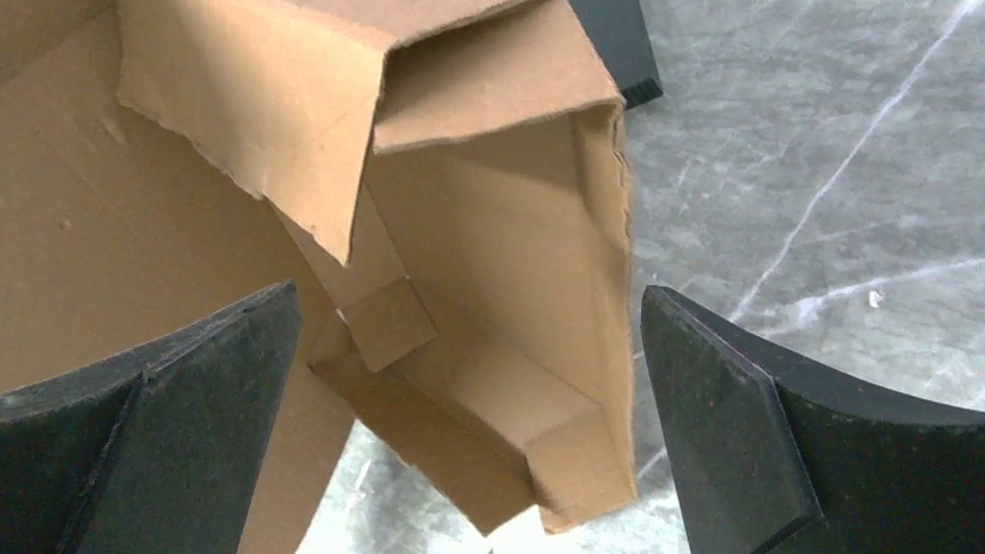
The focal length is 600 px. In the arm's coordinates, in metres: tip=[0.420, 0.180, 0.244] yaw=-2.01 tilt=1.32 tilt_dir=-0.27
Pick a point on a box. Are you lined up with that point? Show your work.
Box: at (40, 177)
Going straight down, the gripper lands at: (713, 395)
Offset right in the image ≈ -0.166 m
Offset up in the image ≈ 0.060 m
Image right, in the arm's axes = (cos(yaw), sin(yaw)) = (cos(-2.01), sin(-2.01)) = (-0.425, -0.905)
Image up, in the arm's axes = (-sin(yaw), cos(yaw)) = (0.905, -0.425)
Move = offset right × image right + offset up × image up = -0.166 × (-0.425, -0.905) + 0.060 × (0.905, -0.425) = (0.125, 0.125) m
Target = tip + move = (0.420, 0.180) + (0.125, 0.125) = (0.545, 0.305) m
Length of the move = √(0.125² + 0.125²) = 0.177 m
Lined up (within 0.02 m)? 0.177 ≥ 0.02, so no
